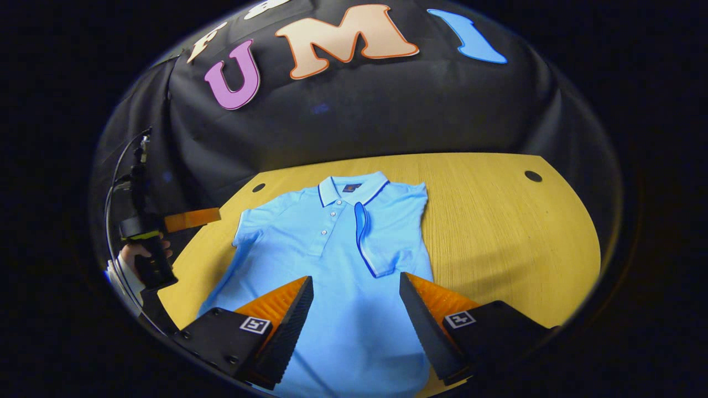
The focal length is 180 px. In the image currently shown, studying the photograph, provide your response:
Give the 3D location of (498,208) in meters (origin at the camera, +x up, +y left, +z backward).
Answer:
(-0.009, -0.265, -0.247)

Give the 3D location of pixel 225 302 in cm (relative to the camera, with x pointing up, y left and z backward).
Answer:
(-20.4, 23.4, -20.6)

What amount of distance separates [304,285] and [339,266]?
4.93 inches

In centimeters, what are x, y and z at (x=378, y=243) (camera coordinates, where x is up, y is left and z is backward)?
(-6.7, -3.6, -25.6)

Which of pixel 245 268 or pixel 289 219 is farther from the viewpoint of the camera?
pixel 289 219

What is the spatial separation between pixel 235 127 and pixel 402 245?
68.2 cm

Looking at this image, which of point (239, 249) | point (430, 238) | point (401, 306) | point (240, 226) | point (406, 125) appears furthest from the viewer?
point (406, 125)

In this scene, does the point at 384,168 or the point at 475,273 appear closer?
the point at 475,273

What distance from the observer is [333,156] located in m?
0.548

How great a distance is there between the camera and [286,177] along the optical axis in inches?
21.90

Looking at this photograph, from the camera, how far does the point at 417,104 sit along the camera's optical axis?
37.5cm

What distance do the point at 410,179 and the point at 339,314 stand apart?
33.3cm

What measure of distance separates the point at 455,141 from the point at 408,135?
144mm

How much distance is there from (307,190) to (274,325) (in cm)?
39.7

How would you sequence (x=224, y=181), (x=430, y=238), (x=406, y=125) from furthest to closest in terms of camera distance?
(x=224, y=181) > (x=406, y=125) > (x=430, y=238)

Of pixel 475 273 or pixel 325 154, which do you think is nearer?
pixel 475 273

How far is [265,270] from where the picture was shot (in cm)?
25.8

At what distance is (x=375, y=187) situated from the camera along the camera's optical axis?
1.238 ft

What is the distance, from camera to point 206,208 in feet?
2.220

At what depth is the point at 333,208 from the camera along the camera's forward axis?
35.8 cm

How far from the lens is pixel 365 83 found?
0.358 m

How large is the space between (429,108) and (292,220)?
0.464 m

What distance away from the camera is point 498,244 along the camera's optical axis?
19.6 cm
